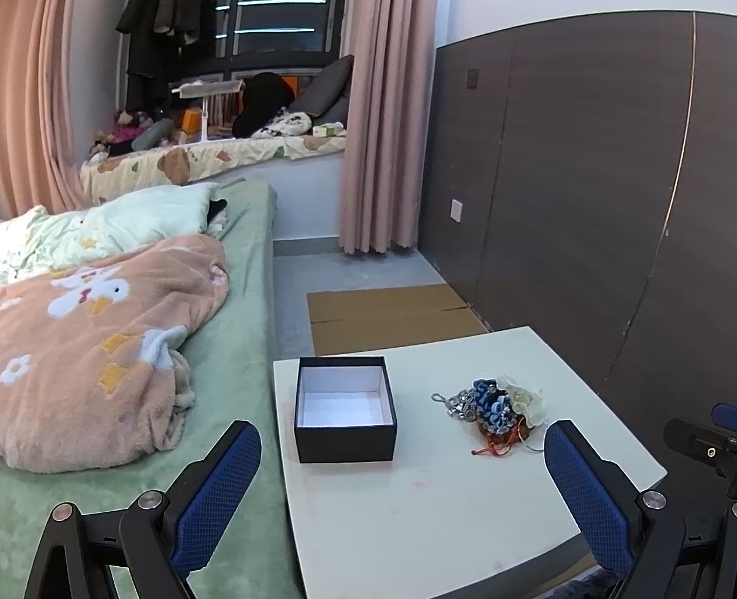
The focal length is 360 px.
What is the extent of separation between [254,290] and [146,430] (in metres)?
0.422

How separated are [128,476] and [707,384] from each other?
996mm

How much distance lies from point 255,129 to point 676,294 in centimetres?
203.7

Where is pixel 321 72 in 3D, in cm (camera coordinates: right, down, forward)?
(-31.9, -141.3, 191.6)

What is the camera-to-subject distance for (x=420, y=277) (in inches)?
71.02

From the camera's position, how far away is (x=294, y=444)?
385mm

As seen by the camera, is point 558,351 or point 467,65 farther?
point 467,65

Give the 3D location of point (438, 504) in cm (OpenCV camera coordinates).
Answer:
(6.8, 20.8, 32.0)

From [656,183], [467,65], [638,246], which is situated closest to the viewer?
[656,183]

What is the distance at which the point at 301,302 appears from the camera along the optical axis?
61.48 inches

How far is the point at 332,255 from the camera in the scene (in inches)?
79.43

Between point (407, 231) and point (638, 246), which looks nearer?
point (638, 246)

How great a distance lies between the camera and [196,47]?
198.1cm

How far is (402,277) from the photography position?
179.9 centimetres

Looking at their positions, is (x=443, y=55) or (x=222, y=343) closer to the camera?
(x=222, y=343)

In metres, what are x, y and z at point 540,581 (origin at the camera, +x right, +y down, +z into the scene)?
(0.257, 0.436, 0.384)

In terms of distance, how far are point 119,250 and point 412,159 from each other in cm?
143.5

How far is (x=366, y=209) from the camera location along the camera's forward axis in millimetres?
1802

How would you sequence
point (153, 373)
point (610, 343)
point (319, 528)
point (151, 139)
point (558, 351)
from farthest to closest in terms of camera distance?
point (151, 139) → point (558, 351) → point (610, 343) → point (153, 373) → point (319, 528)

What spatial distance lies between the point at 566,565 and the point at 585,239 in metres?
0.806

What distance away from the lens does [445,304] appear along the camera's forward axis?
1.569m

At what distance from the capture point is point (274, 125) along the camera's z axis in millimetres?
1819

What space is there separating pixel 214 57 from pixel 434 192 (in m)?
1.970
